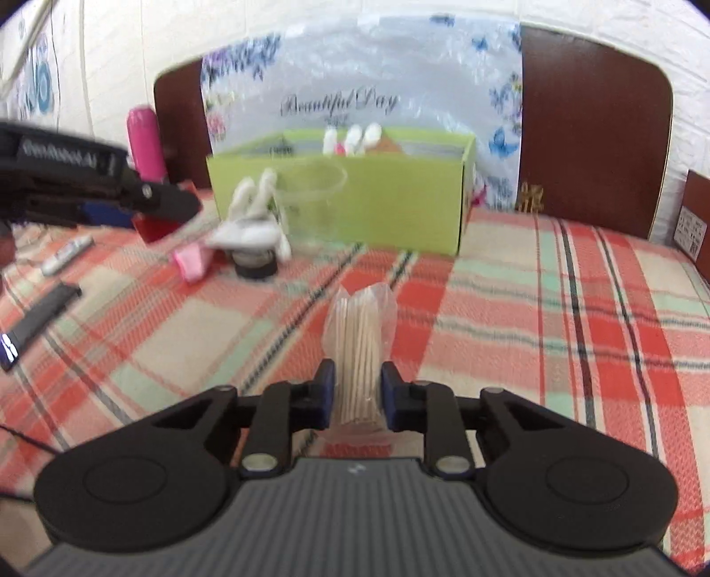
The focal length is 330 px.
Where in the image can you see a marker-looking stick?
(66, 253)

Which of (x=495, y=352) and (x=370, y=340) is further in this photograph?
(x=495, y=352)

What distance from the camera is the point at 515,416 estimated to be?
7.7 centimetres

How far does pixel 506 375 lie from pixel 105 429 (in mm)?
257

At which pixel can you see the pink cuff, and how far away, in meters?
(194, 262), 0.294 meters

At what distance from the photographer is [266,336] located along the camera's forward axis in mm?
221

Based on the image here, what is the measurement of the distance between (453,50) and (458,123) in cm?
9.4

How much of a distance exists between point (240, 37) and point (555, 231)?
532 mm

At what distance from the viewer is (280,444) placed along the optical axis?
0.208ft

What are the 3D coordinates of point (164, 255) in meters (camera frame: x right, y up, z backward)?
(-0.222, 0.040, -0.335)

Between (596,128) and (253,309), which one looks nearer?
(253,309)

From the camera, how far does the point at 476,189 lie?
1.268 feet

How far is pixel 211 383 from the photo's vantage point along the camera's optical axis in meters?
0.188

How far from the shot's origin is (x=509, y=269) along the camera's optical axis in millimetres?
269

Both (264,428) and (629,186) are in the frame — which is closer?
(264,428)

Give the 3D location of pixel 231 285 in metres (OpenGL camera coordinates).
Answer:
(-0.111, 0.004, -0.278)

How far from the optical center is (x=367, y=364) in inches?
5.33

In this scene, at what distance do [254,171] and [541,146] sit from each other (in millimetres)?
329

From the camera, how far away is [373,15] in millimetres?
310
